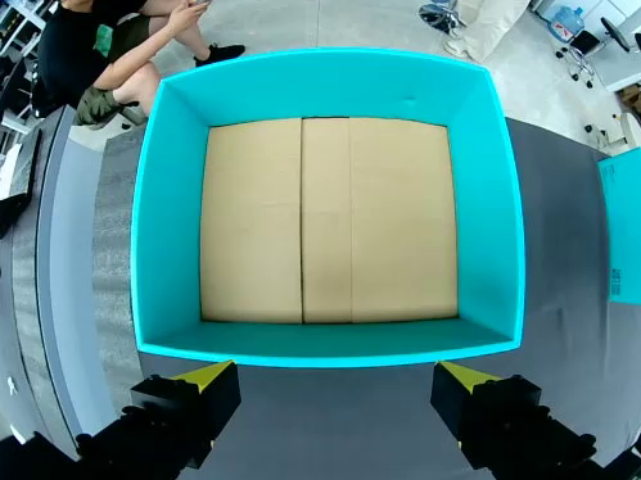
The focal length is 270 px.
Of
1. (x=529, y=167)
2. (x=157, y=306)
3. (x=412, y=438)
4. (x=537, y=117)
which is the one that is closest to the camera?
(x=157, y=306)

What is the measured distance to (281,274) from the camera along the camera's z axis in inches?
13.46

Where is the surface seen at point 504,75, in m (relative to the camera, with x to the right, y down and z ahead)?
(1.038, -1.004, 1.096)

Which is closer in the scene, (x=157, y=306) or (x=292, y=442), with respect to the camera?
(x=157, y=306)

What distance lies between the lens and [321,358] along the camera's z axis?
0.203 meters

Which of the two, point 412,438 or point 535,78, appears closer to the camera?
point 412,438

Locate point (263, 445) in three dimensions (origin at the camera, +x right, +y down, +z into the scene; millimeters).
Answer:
(-95, 317, 327)

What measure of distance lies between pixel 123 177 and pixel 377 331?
1.580 feet

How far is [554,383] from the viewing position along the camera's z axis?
0.992 feet

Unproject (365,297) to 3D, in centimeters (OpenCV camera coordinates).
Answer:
(5.7, 7.2, 33.5)

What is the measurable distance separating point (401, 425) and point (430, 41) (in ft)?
5.181

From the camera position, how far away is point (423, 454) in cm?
31.0

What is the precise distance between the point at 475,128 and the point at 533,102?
1.515 meters

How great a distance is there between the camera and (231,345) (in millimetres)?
234

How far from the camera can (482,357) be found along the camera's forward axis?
0.321 meters

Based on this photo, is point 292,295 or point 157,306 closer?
point 157,306

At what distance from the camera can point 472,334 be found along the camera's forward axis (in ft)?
0.772

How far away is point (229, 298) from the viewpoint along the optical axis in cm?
34.4

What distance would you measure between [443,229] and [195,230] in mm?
336

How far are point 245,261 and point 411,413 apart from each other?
322mm

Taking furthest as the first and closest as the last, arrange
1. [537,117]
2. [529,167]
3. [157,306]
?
[537,117] → [529,167] → [157,306]

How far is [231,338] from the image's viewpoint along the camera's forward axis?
26.3 cm

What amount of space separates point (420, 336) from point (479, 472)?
0.384m
